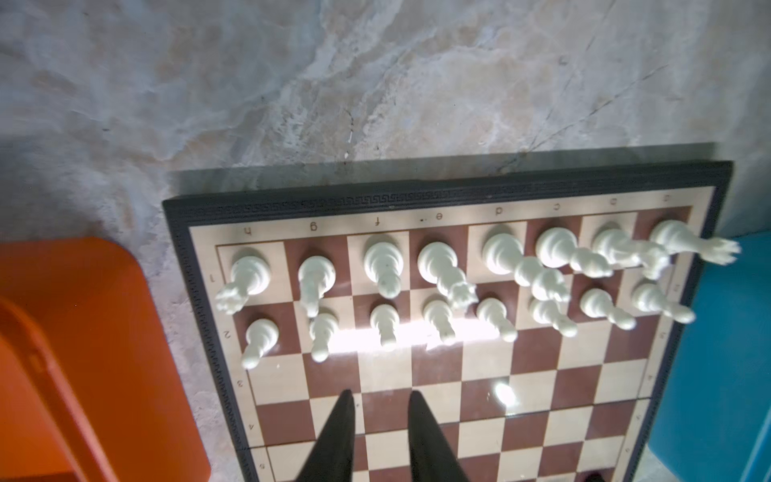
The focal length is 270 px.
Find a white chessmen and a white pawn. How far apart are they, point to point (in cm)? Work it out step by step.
White chessmen: at (250, 272), depth ≈ 12.6 cm
White pawn: at (595, 303), depth ≈ 15.1 cm
Difference across the image ≈ 18.1 cm
Depth difference = 15.1 - 12.6 = 2.5 cm
Straight-line distance = √(difference across the image² + depth difference²) = √(18.1² + 2.5²) = 18.3 cm
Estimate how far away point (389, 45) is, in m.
0.125
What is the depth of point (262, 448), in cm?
17.0
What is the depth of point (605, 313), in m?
0.146
